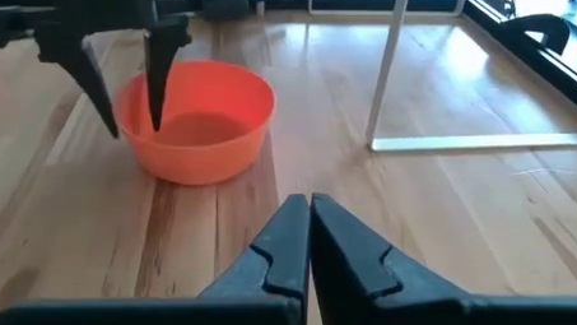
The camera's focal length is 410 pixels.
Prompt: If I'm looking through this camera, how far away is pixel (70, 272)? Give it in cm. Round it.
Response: 24 centimetres.

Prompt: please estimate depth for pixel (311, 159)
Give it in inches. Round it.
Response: 13 inches.

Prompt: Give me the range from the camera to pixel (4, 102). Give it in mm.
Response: 371 millimetres.

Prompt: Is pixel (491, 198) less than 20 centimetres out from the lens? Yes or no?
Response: No.

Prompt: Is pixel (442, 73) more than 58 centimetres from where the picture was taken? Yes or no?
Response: No.

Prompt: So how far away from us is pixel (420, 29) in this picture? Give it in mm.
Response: 558 millimetres.

